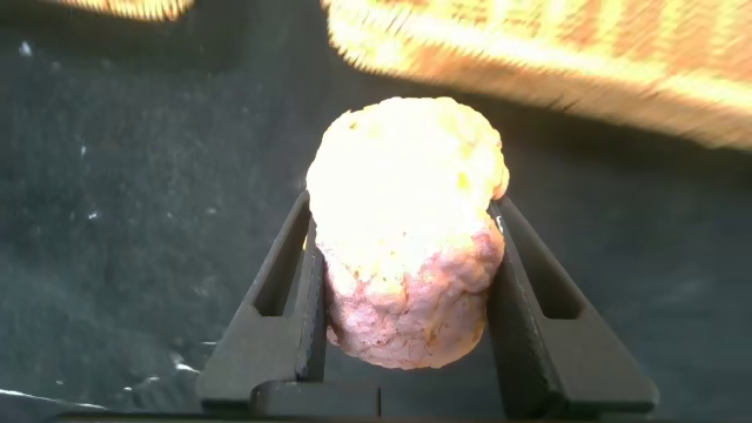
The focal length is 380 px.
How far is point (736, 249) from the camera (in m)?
0.213
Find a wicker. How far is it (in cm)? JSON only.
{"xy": [630, 62], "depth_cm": 13.7}
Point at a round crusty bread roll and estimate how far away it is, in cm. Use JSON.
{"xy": [408, 174], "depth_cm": 8.8}
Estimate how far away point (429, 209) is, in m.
0.084
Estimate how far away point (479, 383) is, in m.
0.227
